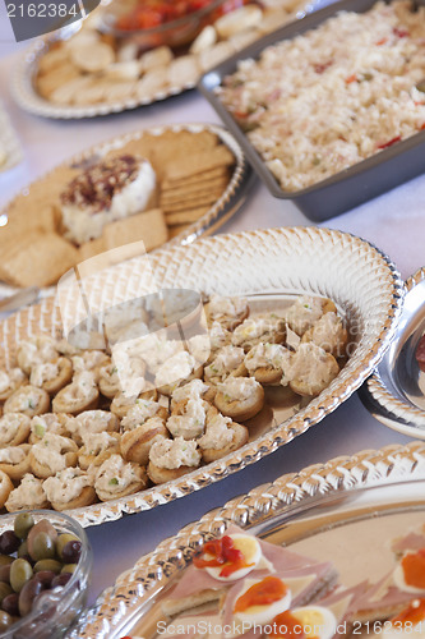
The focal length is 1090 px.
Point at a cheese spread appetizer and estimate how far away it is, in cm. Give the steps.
Location: (105, 196)
Edge pixels: (64, 225), (149, 165)
Size in the image = √((149 - 64)² + (225 - 165)²) = 104 px
Physical size ≈ 10.0 cm
Distance = focal length × physical size / size in the image = 1090 × 10.0 / 104 = 104.8 cm
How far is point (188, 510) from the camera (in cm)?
75.7
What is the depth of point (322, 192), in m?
0.873
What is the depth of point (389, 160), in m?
0.861
